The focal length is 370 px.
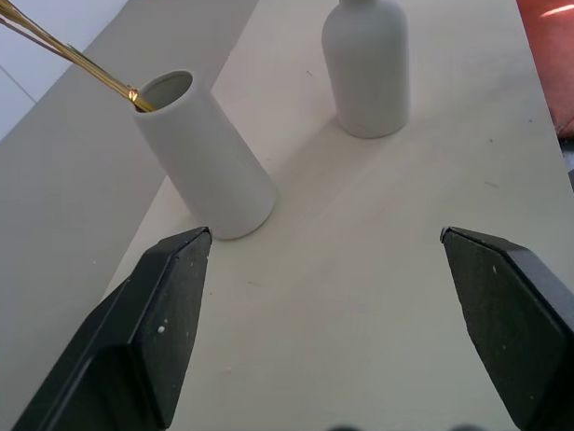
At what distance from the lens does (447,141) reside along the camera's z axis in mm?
336

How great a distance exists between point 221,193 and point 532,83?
1.040 feet

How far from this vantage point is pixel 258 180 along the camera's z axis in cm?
32.8

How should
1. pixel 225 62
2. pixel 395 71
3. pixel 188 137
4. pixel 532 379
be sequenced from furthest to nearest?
pixel 225 62, pixel 395 71, pixel 188 137, pixel 532 379

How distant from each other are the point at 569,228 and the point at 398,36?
198mm

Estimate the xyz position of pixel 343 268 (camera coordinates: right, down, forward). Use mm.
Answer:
(46, 43, 295)

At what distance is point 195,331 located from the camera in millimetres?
87

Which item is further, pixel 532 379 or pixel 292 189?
pixel 292 189

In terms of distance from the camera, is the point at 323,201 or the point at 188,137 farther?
the point at 323,201

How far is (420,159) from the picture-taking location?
0.334 metres

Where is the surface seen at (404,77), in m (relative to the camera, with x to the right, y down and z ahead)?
(0.109, -0.127, 0.334)

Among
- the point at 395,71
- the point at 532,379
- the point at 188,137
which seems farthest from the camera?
the point at 395,71

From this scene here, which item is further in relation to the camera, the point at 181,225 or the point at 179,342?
the point at 181,225

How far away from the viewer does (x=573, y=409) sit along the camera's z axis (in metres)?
0.060

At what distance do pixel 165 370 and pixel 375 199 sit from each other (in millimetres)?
278

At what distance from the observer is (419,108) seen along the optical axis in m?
0.372

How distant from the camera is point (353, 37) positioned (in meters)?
0.291

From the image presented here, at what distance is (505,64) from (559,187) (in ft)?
0.546

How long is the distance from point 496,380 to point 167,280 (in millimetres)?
73

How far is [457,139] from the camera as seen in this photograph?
0.335 metres

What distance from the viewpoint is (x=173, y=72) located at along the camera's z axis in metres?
0.275

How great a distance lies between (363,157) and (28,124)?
2.013 ft

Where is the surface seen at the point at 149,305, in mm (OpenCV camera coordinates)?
(-24, 16, 65)
